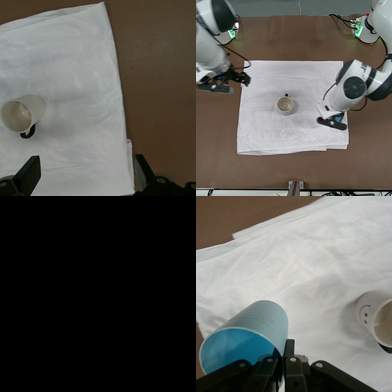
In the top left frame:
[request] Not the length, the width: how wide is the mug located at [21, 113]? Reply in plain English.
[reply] The width of the mug located at [21, 113] is 10.2 cm.
